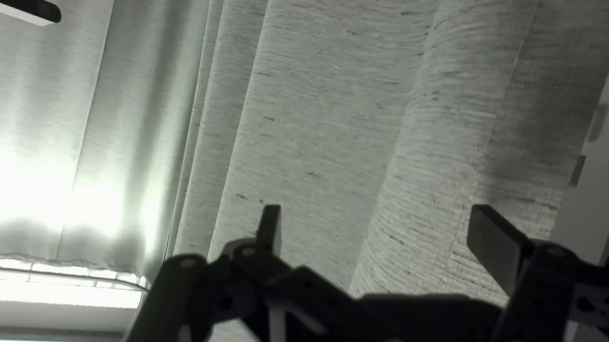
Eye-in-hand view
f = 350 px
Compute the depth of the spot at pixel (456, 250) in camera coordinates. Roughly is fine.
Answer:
17 centimeters.
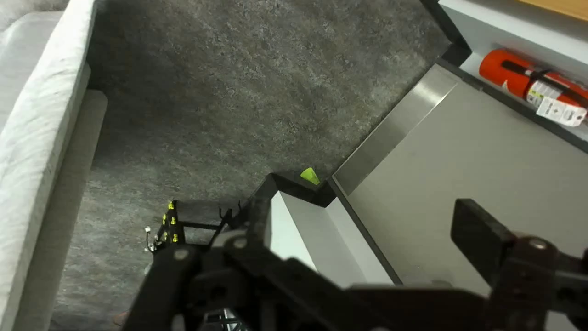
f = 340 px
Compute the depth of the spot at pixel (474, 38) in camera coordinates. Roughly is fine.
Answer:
135 centimeters.
